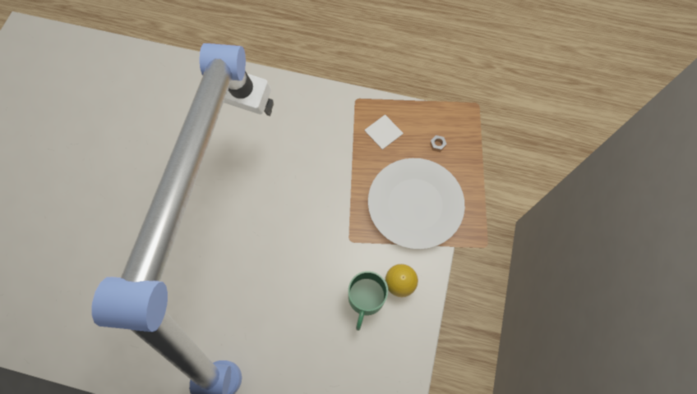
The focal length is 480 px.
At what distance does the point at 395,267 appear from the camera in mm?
975

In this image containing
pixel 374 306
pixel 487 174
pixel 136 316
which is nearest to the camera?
pixel 136 316

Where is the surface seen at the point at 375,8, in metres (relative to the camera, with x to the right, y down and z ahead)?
(0.119, -0.838, 2.125)

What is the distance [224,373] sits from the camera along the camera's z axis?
0.835 meters

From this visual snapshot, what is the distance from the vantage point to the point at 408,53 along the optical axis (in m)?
2.042

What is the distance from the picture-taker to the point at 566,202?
131.9cm

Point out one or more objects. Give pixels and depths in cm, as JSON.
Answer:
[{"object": "tile", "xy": [383, 132], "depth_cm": 113.4}, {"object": "plate", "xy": [416, 203], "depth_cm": 107.3}, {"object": "nut", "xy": [440, 141], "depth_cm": 112.4}, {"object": "mug", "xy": [366, 294], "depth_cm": 100.4}]

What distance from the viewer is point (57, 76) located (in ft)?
3.918

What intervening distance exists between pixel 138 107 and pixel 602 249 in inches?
44.21

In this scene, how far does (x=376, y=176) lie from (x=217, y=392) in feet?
1.785

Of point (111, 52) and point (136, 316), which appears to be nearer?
point (136, 316)

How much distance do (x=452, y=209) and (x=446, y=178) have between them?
0.074m

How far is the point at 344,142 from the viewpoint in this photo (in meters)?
1.132

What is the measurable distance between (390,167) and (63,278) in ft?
2.443

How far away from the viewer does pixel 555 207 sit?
55.14 inches

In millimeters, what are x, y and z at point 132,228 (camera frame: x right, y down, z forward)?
(-477, 70, 1057)

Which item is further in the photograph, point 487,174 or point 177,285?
point 487,174

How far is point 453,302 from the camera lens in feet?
5.502
